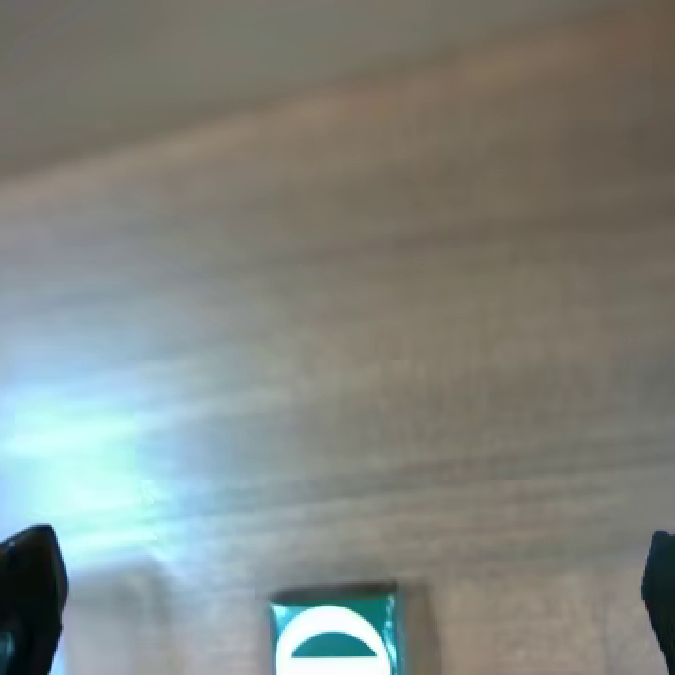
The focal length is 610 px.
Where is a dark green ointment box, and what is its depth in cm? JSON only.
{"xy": [334, 625], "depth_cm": 29.5}
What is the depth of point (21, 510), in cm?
36.3
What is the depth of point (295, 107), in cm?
37.2
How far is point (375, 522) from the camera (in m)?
0.33
